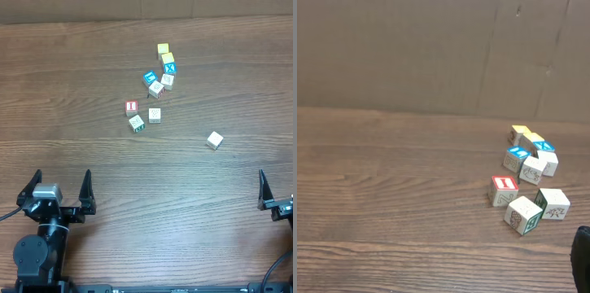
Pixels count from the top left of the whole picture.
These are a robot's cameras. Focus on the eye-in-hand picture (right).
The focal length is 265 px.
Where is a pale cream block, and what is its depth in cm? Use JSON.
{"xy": [552, 203], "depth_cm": 33.3}
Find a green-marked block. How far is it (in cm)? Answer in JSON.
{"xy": [523, 215], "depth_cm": 31.1}
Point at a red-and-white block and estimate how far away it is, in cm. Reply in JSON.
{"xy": [504, 190], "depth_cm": 34.8}
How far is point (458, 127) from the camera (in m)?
0.566
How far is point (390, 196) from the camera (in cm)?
36.1
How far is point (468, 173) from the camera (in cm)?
42.2
